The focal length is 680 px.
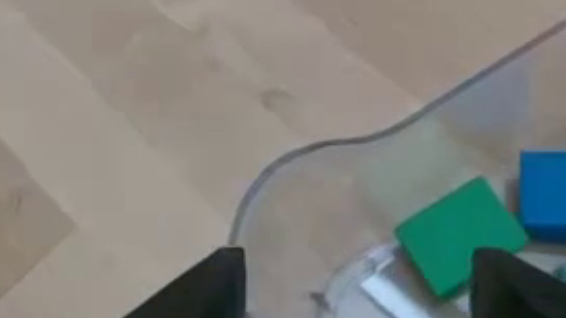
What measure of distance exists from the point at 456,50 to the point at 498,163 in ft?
0.180

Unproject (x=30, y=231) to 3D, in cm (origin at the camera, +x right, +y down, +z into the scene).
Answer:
(-10.8, 3.1, 29.1)

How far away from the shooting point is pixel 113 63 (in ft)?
1.039

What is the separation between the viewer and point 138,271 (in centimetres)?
27.9

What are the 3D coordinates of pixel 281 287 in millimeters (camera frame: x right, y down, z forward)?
(0, 51, 268)

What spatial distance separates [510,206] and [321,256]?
7.8cm

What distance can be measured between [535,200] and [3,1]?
26.7 centimetres

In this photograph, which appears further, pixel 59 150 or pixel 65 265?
pixel 59 150

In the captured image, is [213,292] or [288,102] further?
[288,102]

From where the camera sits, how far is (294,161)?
28.7 centimetres

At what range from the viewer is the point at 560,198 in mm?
239

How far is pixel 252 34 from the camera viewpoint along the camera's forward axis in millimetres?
312

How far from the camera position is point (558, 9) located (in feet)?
0.971

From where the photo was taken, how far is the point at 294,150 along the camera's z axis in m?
0.289

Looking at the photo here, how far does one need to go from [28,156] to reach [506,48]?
0.217 m

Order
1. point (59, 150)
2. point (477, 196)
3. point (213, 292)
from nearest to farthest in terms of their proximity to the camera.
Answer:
point (213, 292) < point (477, 196) < point (59, 150)

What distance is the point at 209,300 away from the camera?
3.32 inches

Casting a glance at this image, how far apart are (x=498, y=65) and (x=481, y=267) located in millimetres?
208

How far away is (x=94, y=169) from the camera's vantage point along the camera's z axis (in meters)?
0.298

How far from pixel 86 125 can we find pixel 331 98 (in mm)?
111

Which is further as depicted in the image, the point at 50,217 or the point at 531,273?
the point at 50,217

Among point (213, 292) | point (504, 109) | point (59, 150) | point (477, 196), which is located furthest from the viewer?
point (59, 150)

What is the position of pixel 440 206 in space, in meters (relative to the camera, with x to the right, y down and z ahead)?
(0.057, 0.017, 0.246)
